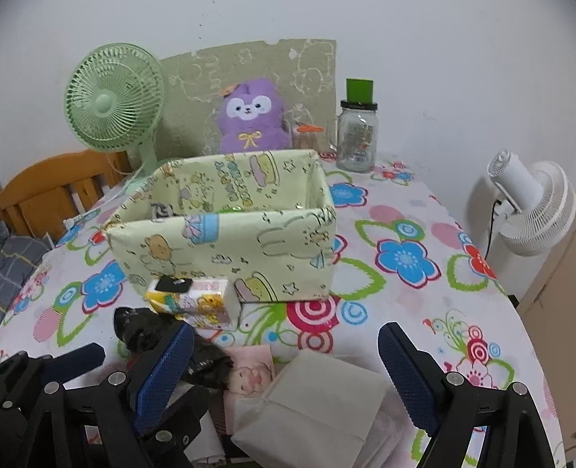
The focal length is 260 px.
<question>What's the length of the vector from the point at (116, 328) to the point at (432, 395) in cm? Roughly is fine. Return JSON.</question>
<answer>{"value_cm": 22}</answer>
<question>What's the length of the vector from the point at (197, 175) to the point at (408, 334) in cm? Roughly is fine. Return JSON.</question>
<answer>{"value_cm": 30}</answer>
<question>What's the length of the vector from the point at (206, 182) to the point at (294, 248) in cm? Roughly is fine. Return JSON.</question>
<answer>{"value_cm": 18}</answer>
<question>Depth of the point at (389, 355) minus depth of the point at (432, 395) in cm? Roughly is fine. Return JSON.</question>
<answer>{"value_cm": 4}</answer>
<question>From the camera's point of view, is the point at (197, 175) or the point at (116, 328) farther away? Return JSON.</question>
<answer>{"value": "point at (197, 175)"}</answer>
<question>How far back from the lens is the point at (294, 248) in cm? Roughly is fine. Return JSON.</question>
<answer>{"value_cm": 19}</answer>
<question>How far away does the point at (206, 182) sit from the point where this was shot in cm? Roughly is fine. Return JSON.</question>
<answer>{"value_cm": 31}</answer>
